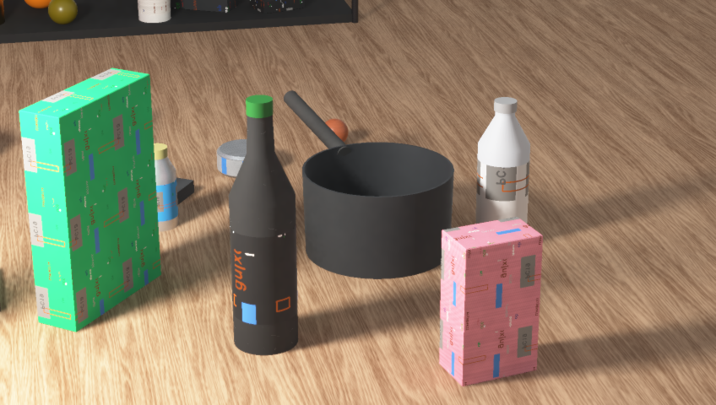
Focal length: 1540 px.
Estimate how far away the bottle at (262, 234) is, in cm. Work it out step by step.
Physical size ≈ 30.6 cm
Opposite edges: (258, 94), (267, 354)
Apparent size = sqrt((267 - 258)^2 + (354 - 94)^2) = 260 px
Depth = focal length * physical size / apparent size = 1540 * 30.6 / 260 = 181.2 cm
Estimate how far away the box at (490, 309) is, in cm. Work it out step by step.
Physical size ≈ 17.9 cm
Opposite edges: (489, 379), (492, 221)
Apparent size = sqrt((492 - 489)^2 + (379 - 221)^2) = 158 px
Depth = focal length * physical size / apparent size = 1540 * 17.9 / 158 = 174.5 cm
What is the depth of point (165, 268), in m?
2.008
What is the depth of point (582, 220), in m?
2.152
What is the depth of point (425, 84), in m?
2.714
